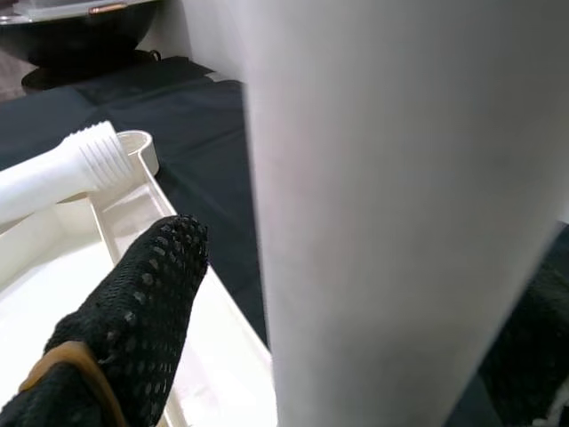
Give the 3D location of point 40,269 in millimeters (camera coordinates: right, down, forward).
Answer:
(-157, 40, 229)

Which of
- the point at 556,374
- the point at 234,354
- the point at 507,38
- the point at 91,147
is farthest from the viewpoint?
the point at 91,147

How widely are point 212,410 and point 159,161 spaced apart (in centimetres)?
23.4

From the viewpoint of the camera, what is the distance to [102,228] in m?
0.24

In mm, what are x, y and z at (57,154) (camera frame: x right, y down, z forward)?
(-153, -36, 239)

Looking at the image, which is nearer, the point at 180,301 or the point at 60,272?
the point at 180,301

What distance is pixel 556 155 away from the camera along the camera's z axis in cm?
4.0

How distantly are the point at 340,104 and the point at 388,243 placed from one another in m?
0.02

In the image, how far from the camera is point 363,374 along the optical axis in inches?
2.50

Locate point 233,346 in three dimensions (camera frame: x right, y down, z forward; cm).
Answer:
(-2.5, 6.7, 17.2)

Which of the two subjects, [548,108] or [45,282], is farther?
[45,282]

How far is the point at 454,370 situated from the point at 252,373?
0.12 metres

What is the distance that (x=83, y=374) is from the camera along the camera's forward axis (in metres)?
0.05

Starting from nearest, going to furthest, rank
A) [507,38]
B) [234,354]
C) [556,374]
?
[507,38] < [556,374] < [234,354]

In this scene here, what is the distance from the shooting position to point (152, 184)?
26.6 cm

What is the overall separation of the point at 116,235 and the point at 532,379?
242 mm

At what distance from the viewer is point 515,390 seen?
0.211 feet

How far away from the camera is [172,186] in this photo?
11.82 inches

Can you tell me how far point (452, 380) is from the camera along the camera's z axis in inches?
2.66

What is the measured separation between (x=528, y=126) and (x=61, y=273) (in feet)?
0.84

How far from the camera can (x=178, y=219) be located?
91mm

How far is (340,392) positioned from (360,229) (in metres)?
0.04

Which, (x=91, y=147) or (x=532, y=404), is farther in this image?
(x=91, y=147)
